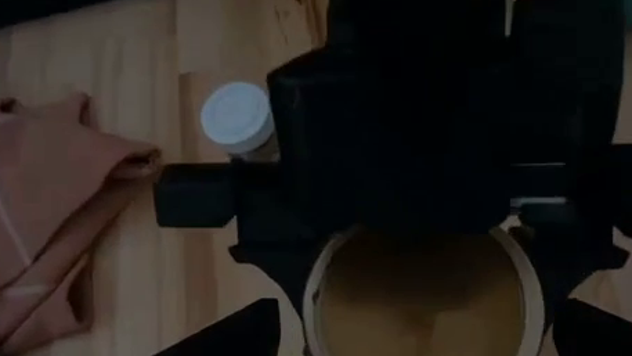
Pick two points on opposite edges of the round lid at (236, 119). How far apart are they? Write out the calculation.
Physical size ≈ 4.6 cm
Opposite edges: (229, 83), (243, 152)
Size in pixels = √((243 − 229)² + (152 − 83)²) = 70 px
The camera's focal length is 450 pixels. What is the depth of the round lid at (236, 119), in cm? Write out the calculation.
Depth = focal length × physical size / size in pixels = 450 × 4.6 / 70 = 29.6 cm
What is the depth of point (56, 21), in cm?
46.9
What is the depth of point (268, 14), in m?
0.435
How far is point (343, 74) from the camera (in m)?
0.083
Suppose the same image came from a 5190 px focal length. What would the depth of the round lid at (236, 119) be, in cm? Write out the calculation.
Depth = focal length × physical size / size in pixels = 5190 × 4.6 / 70 = 341.1 cm
